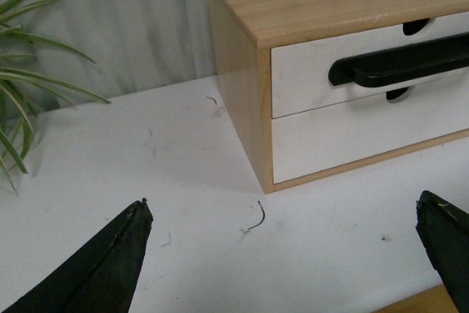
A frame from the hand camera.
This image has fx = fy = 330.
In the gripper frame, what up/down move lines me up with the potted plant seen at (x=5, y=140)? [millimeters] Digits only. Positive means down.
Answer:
159
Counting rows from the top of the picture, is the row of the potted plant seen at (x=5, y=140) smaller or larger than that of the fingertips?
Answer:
smaller
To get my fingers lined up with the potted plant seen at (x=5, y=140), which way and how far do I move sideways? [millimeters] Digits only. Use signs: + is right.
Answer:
-313
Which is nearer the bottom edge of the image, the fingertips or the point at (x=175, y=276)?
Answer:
the point at (x=175, y=276)
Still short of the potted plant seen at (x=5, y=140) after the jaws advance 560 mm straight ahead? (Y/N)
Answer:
N
